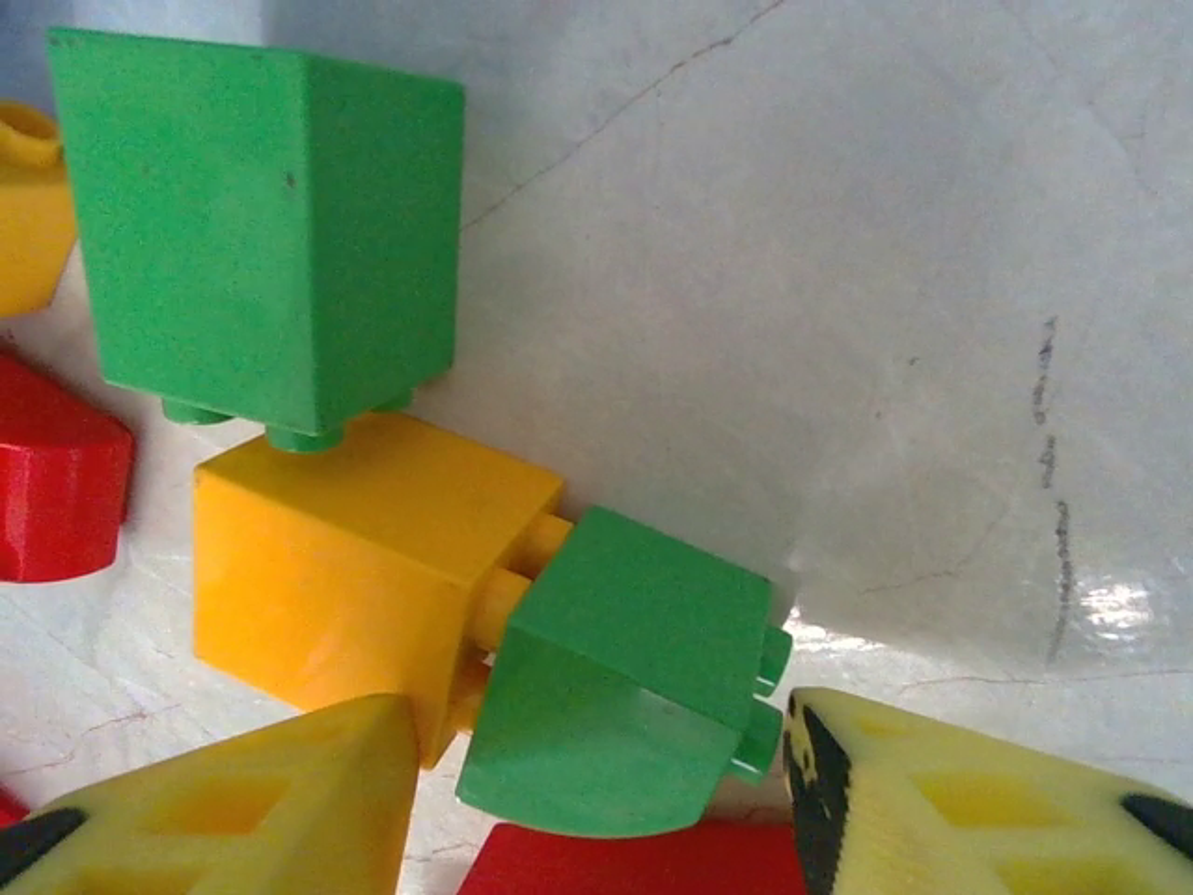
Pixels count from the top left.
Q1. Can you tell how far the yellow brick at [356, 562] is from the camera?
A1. 8.7 centimeters

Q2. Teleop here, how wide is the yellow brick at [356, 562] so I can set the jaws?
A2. 4.2 centimeters

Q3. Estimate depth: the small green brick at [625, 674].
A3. 8.0 centimeters

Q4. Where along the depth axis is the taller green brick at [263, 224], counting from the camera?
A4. 7.3 centimeters

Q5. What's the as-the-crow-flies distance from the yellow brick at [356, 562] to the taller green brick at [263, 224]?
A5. 3.9 centimeters

